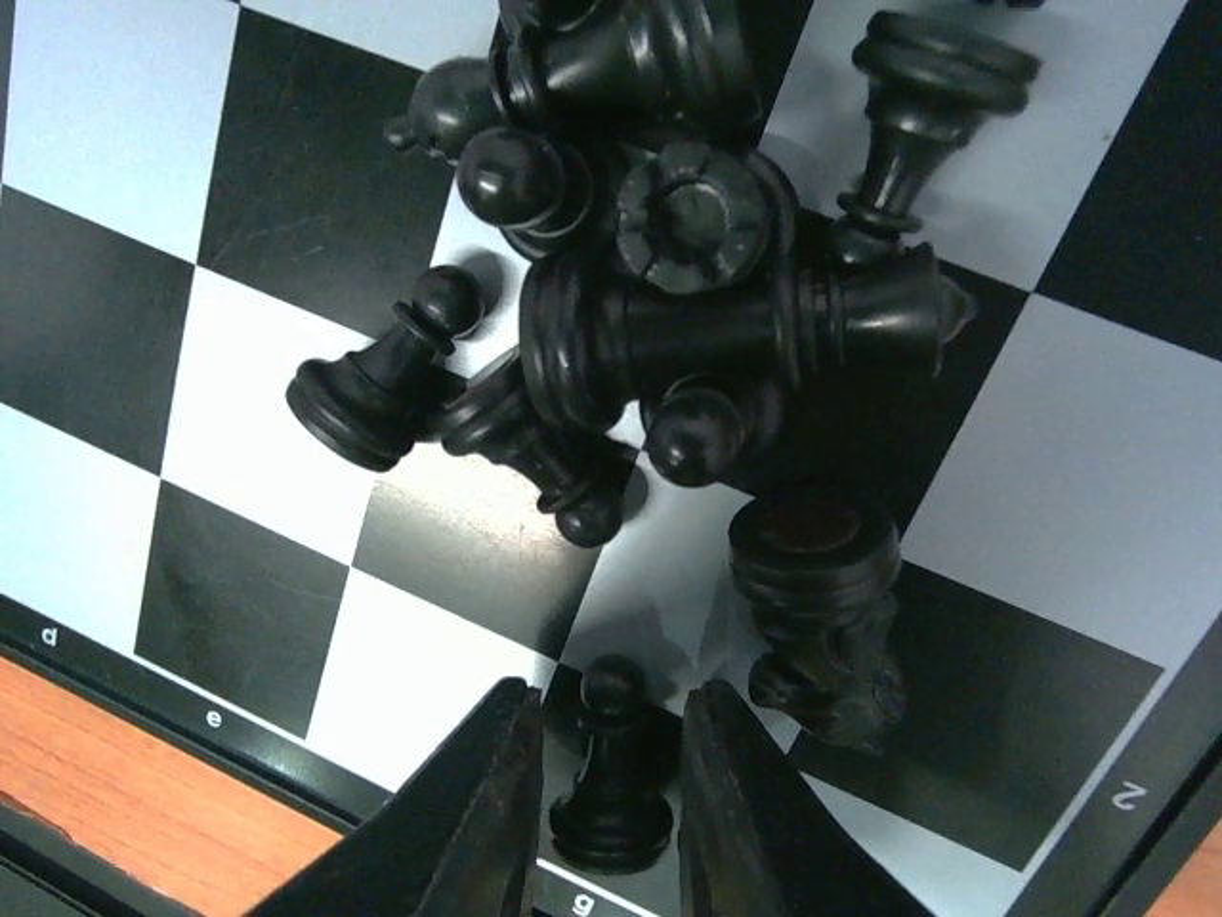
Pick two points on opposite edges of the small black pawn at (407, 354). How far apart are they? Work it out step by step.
Real size ≈ 2.4 cm
Edge pixels: (322, 440), (477, 285)
Apparent size = sqrt((477 - 322)^2 + (440 - 285)^2) = 219 px
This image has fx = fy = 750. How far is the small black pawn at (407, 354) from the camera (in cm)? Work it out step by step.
Distance from the camera = focal length * real size / apparent size = 750 * 2.4 / 219 = 8.2 cm
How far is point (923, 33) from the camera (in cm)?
6.2
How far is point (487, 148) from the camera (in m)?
0.06
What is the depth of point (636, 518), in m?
0.09
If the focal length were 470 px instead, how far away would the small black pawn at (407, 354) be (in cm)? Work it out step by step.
Distance from the camera = focal length * real size / apparent size = 470 * 2.4 / 219 = 5.2 cm
